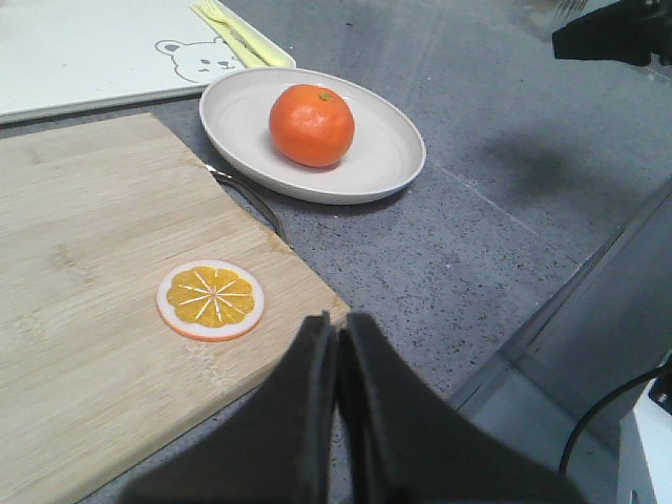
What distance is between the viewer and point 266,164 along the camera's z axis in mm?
429

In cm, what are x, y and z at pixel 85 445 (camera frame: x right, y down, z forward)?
(-10.8, 9.3, 22.3)

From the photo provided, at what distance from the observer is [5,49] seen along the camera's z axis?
1.487 ft

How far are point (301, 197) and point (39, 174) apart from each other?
176mm

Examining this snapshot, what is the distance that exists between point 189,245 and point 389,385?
0.252 m

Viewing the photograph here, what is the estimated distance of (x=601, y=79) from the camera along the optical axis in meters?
0.818

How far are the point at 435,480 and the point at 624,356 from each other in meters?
1.225

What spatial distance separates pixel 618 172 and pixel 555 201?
0.438ft

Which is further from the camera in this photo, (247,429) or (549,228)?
(549,228)

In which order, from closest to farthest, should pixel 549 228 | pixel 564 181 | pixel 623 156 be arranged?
pixel 549 228 < pixel 564 181 < pixel 623 156

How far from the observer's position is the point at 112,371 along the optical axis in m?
0.249

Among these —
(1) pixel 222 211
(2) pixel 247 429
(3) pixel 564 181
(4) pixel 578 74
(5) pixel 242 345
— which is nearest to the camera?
(2) pixel 247 429

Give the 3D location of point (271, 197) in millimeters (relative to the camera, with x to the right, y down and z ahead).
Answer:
(-51, -24, 398)

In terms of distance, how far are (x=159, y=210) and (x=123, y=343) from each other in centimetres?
10.1

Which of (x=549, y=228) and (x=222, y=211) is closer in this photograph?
(x=222, y=211)

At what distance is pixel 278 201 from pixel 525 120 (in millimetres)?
371

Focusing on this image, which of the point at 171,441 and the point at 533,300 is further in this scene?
the point at 533,300

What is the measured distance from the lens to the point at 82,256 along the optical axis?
0.293 meters

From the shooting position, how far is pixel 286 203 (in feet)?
1.306

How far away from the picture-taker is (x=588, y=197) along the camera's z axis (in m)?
0.516

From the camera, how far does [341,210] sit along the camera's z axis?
1.341 ft

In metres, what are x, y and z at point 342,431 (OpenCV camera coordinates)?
(0.003, 0.102, 0.261)

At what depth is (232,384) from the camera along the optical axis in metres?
0.258
